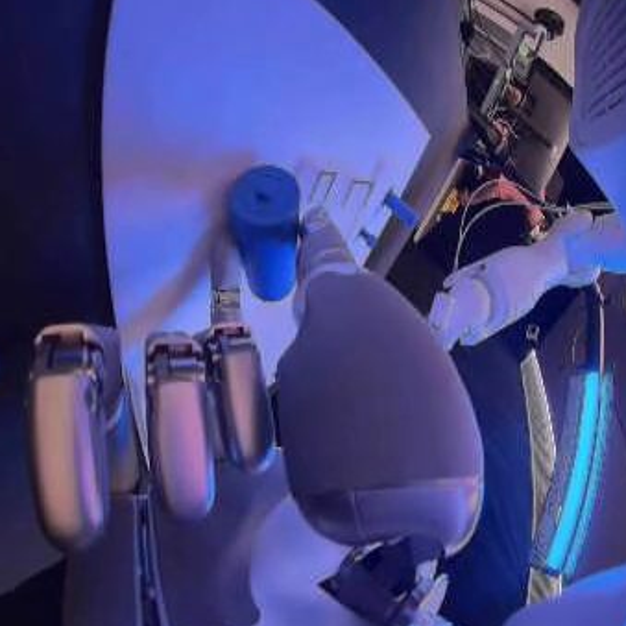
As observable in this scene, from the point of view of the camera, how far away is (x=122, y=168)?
0.062 metres

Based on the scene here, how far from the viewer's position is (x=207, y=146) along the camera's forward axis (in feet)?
0.280

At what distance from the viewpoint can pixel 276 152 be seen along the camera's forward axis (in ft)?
0.385

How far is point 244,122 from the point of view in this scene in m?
0.092

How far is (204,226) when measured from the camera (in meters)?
0.109

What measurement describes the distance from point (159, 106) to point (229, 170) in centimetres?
4.3

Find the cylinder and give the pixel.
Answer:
(264, 229)

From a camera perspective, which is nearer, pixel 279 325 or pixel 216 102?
pixel 216 102

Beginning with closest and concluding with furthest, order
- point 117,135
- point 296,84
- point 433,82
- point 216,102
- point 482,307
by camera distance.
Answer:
point 117,135 → point 216,102 → point 296,84 → point 433,82 → point 482,307

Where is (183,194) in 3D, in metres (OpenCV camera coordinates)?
(-0.053, -0.040, 0.089)

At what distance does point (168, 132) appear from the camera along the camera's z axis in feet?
0.225

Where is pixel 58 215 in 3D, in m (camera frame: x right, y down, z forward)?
(-0.084, -0.027, 0.051)

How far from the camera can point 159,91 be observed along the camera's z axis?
0.188 feet

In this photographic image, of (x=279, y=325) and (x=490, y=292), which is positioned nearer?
(x=279, y=325)

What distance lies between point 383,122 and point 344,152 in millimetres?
53

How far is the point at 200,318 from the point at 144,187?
0.285 ft

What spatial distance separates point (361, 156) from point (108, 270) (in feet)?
0.617

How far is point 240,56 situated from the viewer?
2.80 inches
